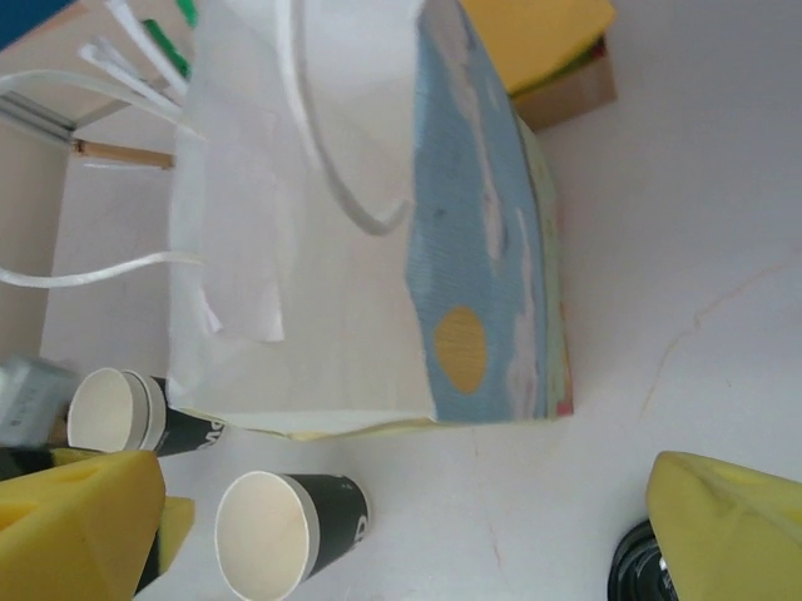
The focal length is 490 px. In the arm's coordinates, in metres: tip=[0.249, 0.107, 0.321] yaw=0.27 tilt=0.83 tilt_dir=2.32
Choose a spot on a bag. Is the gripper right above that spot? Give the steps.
Bag: pixel (313, 299)
Spot straight below the gripper: (589, 439)
Error right in the image ≈ -0.118 m
Error up in the image ≈ 0.077 m
Image right, in the arm's axes = (cos(yaw), sin(yaw)) = (cos(0.27), sin(0.27)) = (0.964, 0.267)
Image up, in the arm's axes = (-sin(yaw), cos(yaw)) = (-0.267, 0.964)
Move = error right * image right + error up * image up = -0.118 * (0.964, 0.267) + 0.077 * (-0.267, 0.964) = (-0.134, 0.043) m
Goal = tip + move = (0.249, 0.107) + (-0.134, 0.043) = (0.115, 0.150) m
Length of the move = sqrt((-0.134)^2 + 0.043^2) = 0.141 m
Lined up (within 0.02 m)? 0.141 >= 0.02, so no
